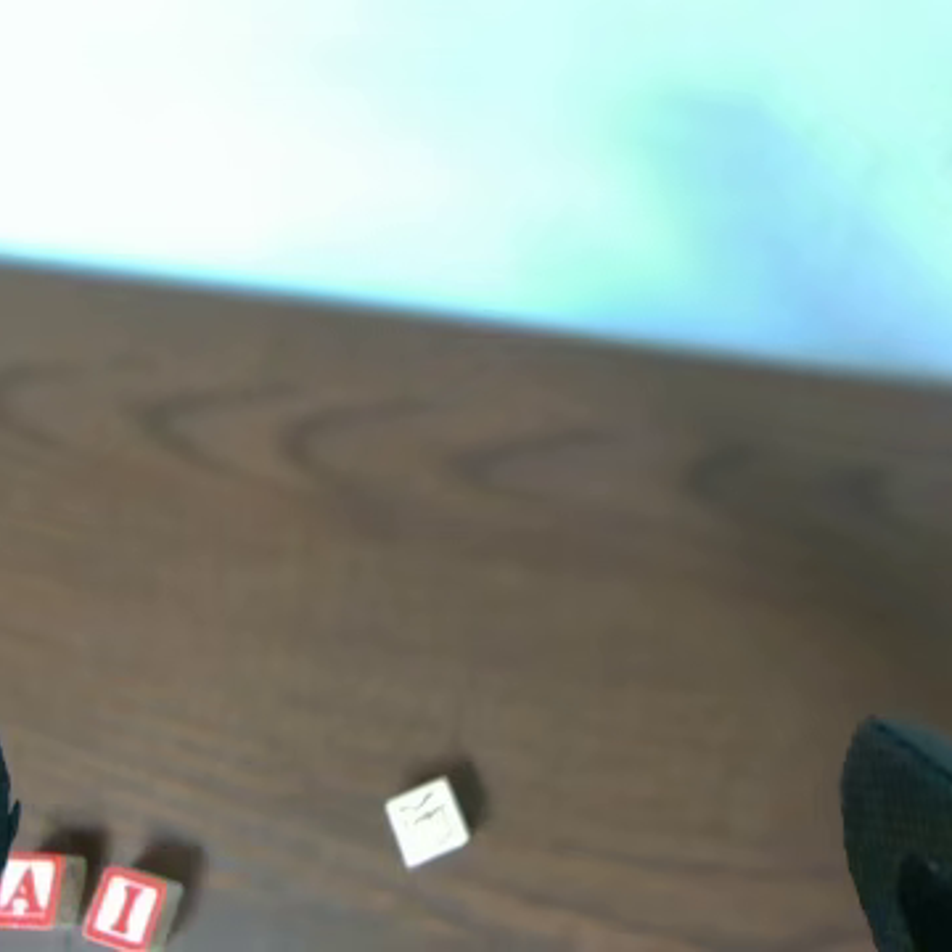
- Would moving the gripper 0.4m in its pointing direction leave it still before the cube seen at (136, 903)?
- Nope
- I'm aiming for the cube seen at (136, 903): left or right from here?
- Left
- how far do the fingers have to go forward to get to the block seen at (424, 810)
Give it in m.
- 0.226m
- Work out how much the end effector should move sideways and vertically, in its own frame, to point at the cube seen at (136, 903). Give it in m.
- Left 0.126m and down 0.266m
